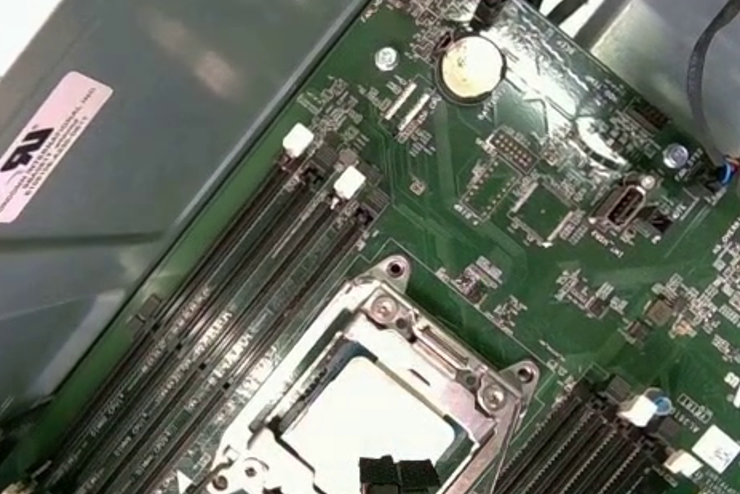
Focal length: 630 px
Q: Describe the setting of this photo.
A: It is the inside of an open metal computer case, with a green circuit board fitted in it.
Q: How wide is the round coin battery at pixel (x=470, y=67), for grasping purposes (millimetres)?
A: around 20 mm
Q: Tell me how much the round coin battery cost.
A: Can't tell from the photo.
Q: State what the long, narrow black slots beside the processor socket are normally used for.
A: They are normally used to hold memory modules.
